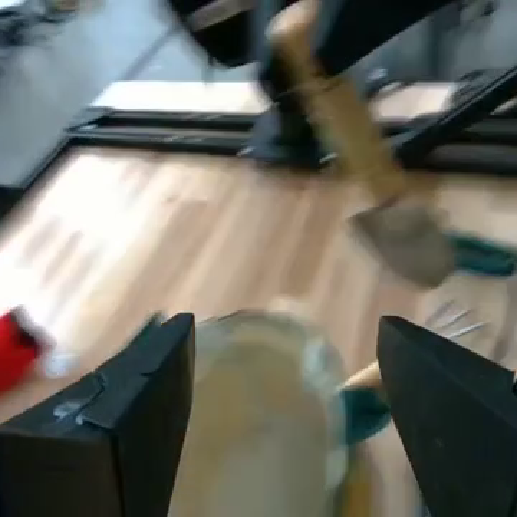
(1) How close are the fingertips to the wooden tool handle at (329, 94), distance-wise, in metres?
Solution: About 0.104 m
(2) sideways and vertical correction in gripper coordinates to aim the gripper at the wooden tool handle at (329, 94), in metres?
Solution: Right 0.021 m; up 0.055 m
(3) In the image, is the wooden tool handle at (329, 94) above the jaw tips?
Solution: Yes
